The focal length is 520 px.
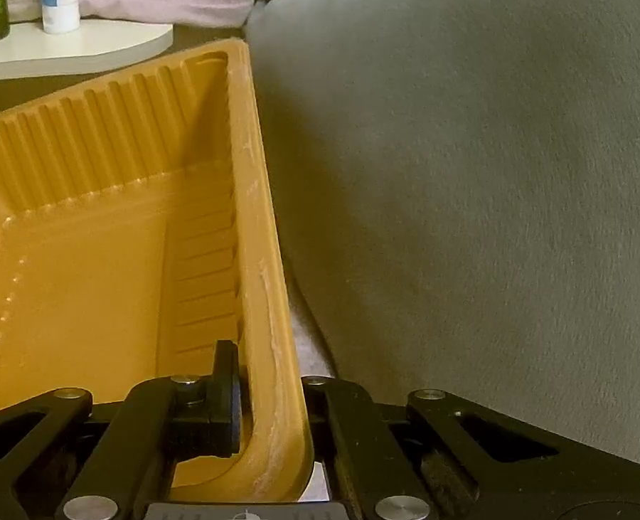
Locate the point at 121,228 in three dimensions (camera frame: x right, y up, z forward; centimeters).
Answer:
(-9.9, 1.5, 25.5)

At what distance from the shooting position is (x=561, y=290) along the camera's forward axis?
17.5 cm

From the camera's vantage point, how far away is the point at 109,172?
286 mm

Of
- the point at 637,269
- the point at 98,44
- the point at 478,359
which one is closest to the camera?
the point at 637,269

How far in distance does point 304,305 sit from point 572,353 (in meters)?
0.149

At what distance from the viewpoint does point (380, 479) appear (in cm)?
6.7

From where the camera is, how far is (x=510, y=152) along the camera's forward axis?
183 mm

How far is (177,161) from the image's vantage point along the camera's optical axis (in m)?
0.296

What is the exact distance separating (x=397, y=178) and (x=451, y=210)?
0.029 m

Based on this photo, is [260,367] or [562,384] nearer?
[260,367]

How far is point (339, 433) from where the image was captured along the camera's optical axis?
8.2 cm

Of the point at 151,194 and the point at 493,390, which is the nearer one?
the point at 493,390

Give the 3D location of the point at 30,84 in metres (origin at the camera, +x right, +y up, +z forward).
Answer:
(-0.210, 0.128, 0.333)

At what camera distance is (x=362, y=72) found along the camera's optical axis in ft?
0.769

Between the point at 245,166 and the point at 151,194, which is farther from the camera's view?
the point at 151,194

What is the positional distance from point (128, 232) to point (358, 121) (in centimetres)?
12.4

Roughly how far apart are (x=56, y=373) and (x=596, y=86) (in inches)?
9.12

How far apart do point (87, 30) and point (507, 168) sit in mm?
303

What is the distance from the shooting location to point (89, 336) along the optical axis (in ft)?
0.683

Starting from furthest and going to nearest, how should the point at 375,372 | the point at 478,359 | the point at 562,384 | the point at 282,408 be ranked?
the point at 375,372 → the point at 478,359 → the point at 562,384 → the point at 282,408

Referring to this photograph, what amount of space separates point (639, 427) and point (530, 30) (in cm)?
14.9

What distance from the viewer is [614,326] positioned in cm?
16.5

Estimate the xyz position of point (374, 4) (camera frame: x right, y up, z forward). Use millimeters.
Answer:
(29, 123, 238)
